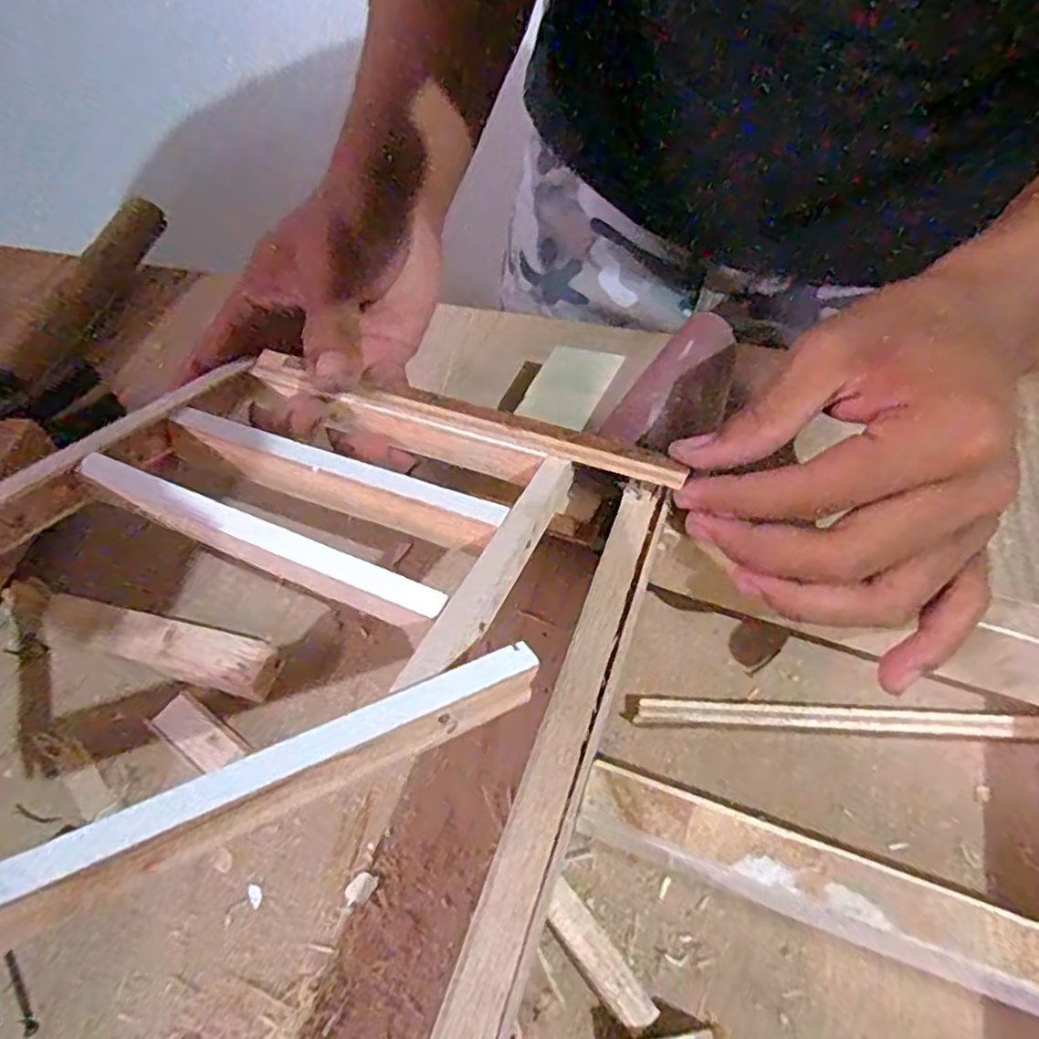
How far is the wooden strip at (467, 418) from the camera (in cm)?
26.0
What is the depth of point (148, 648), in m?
0.272
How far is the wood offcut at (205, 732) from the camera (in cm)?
26.2
